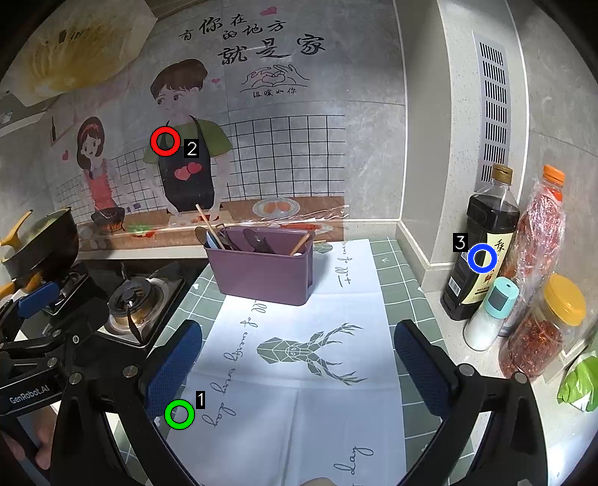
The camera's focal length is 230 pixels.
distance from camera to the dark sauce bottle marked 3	25.8 centimeters
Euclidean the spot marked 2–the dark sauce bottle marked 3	71.3 centimeters
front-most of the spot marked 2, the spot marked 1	The spot marked 1
